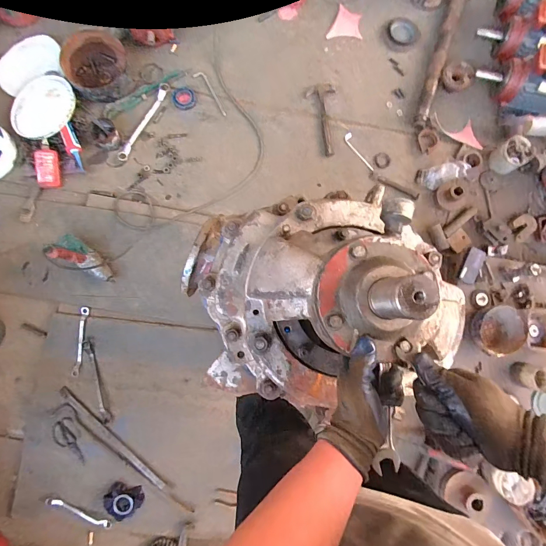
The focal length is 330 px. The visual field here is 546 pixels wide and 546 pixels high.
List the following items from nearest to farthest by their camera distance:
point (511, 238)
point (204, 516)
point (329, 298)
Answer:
1. point (329, 298)
2. point (204, 516)
3. point (511, 238)

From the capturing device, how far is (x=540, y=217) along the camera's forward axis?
1.338 meters

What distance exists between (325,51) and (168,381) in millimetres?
1538

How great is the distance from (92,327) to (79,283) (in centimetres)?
18.3

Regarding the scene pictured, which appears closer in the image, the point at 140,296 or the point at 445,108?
the point at 140,296

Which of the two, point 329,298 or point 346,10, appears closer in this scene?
point 329,298

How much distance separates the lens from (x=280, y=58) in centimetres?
142.9

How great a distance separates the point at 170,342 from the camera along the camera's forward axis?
1.308m

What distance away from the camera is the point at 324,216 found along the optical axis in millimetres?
565

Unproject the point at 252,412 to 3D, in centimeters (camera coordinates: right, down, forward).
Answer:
(-4.8, 33.3, 79.2)

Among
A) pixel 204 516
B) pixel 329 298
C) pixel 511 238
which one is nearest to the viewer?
pixel 329 298

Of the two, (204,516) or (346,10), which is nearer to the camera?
(204,516)

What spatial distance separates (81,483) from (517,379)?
5.398 feet

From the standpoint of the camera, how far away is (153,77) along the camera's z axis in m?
1.434

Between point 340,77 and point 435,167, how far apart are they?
56.8cm

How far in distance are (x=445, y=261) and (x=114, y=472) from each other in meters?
1.503

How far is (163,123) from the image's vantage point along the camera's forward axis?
1411 mm

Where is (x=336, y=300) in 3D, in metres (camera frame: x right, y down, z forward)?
(0.078, 0.034, 0.411)

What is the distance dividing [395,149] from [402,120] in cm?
14.3

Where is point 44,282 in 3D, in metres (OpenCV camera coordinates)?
(-0.913, 0.038, 1.323)

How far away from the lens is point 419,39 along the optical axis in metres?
1.445

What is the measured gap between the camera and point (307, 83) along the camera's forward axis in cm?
142.4

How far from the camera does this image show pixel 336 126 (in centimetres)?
141.4
